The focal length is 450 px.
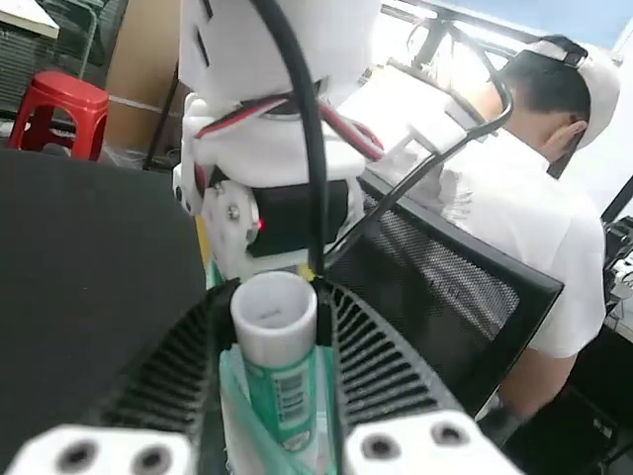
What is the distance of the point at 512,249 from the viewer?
25.83 inches

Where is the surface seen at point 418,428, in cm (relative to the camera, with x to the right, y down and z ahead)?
(1.8, 3.4, 7.7)

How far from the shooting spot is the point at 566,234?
0.634m

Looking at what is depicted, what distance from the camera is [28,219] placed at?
455mm

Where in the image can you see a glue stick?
(282, 397)

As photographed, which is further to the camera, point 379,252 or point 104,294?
point 379,252

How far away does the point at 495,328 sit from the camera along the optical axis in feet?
1.926

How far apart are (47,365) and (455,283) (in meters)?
0.478

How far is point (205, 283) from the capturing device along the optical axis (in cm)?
48.5

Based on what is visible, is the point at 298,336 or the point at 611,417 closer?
the point at 298,336

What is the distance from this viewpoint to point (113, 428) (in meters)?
0.077

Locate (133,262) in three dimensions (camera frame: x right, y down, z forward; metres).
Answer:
(-0.183, 0.033, 0.464)

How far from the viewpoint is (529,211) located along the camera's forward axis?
645mm

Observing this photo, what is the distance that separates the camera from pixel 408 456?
2.84 inches

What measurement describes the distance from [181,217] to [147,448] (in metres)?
0.549

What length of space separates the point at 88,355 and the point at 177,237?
23.1 cm

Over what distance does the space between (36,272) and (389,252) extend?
1.443 feet

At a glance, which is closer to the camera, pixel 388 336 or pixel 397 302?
pixel 388 336
